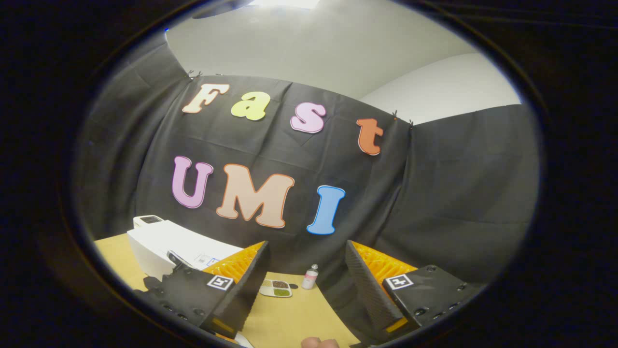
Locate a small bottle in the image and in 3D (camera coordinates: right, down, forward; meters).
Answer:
(310, 277), at (0.002, 0.567, 0.617)

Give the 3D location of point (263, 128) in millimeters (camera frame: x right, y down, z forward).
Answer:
(-271, -315, 830)

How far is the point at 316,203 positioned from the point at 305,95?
0.80 m

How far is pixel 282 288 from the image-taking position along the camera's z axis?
57.1cm

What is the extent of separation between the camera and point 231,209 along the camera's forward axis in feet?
2.39

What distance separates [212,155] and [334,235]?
856 millimetres

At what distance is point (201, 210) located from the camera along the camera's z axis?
27.12 inches

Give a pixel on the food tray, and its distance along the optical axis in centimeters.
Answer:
(275,288), 55.5 centimeters

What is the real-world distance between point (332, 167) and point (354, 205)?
0.28 meters

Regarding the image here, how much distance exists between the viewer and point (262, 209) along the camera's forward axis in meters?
0.77

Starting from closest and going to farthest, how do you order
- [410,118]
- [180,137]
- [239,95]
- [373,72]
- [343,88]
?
[180,137] → [239,95] → [410,118] → [373,72] → [343,88]

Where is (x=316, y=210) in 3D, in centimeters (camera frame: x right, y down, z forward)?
(3.6, 21.0, 81.7)

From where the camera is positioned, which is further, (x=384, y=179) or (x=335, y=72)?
(x=335, y=72)

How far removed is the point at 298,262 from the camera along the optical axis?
0.77m

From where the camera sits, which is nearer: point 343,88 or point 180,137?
point 180,137

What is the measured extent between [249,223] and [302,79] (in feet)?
7.56

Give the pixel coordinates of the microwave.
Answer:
(164, 243)

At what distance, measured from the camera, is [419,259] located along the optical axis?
1.585ft

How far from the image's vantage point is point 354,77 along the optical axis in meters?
1.77

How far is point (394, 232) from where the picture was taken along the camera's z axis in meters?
0.72
